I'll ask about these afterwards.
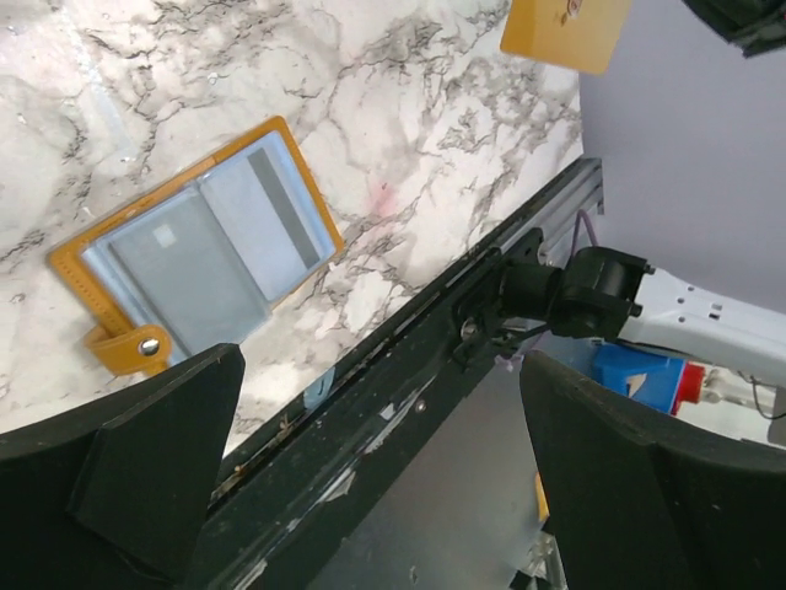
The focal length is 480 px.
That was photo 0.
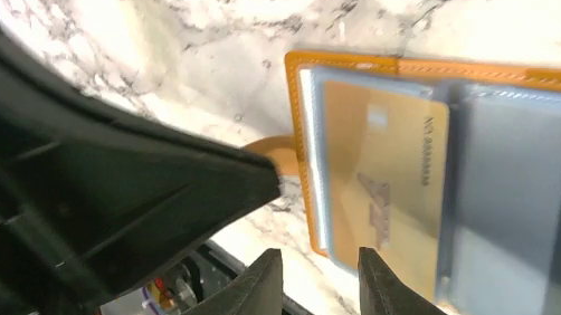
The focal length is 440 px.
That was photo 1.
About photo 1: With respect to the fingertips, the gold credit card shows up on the right side of the frame.
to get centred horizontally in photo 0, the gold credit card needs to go left.
